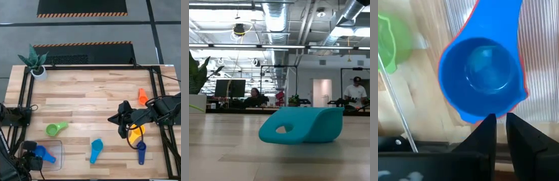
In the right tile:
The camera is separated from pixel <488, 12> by 0.13 metres.
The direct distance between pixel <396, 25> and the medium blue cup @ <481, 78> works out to 0.12 metres.
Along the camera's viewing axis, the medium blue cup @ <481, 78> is 0.20 metres out.
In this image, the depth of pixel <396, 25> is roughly 0.21 metres.
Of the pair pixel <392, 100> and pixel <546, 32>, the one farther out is pixel <392, 100>.
